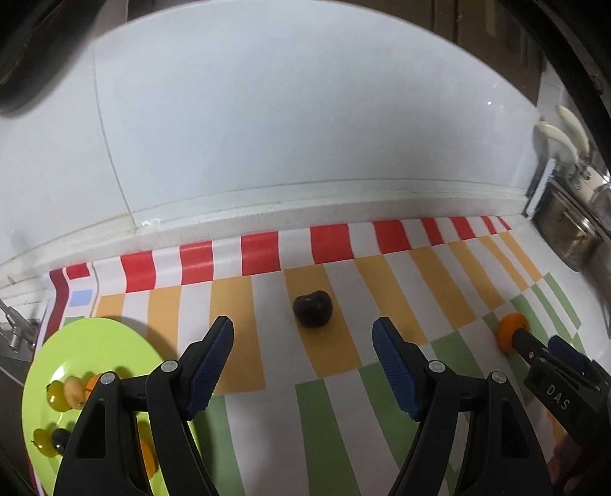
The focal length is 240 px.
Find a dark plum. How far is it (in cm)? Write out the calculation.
Pixel: (313, 308)
Endpoints: (295, 316), (332, 304)
Apparent size = √((332 − 295)² + (316 − 304)²) = 39 px
Actual size ≈ 3.0 cm
Depth = focal length × actual size ÷ apparent size = 240 × 3.0 ÷ 39 = 18.5 cm
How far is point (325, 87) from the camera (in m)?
0.16
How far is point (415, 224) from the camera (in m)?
0.27
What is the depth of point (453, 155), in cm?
24.1
